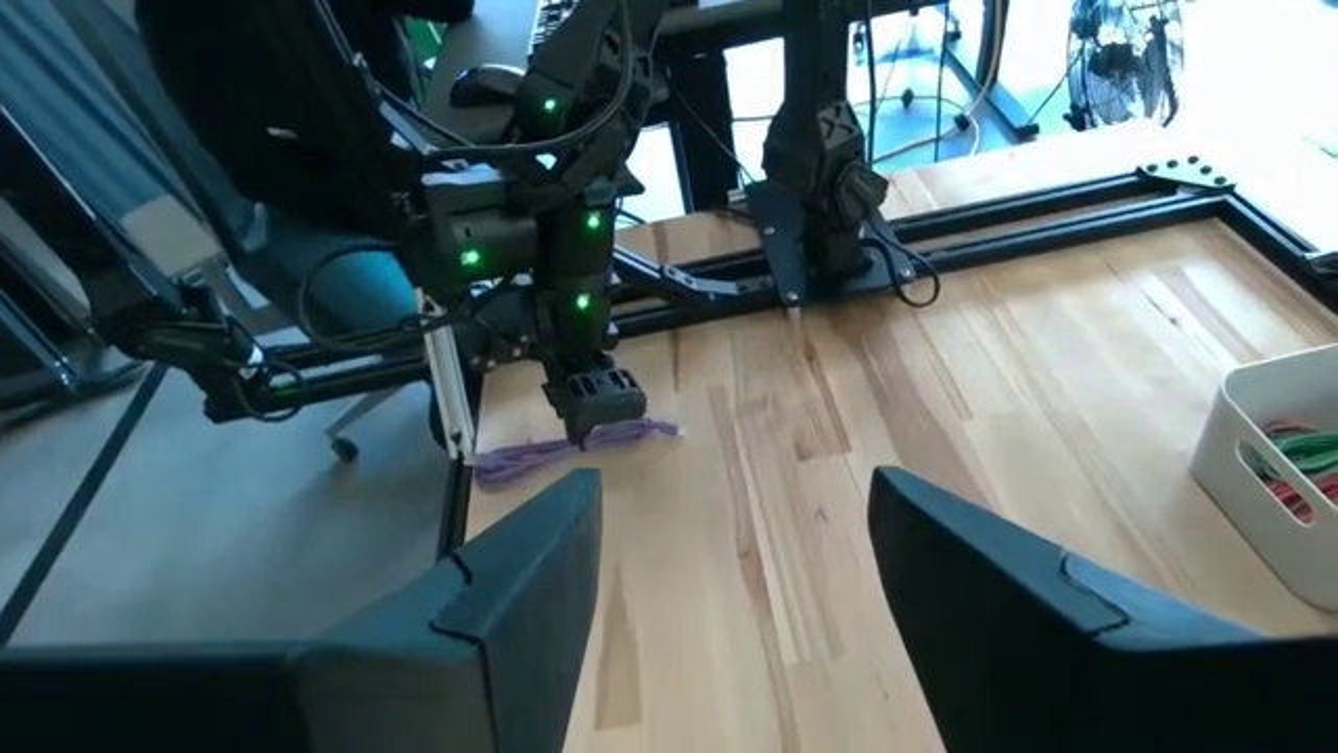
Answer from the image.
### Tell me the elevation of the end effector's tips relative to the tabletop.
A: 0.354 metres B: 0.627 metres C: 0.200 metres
A: 0.354 metres

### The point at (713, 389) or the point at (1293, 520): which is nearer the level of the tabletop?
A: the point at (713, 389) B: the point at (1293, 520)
A: the point at (713, 389)

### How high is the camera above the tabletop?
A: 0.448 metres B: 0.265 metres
A: 0.448 metres

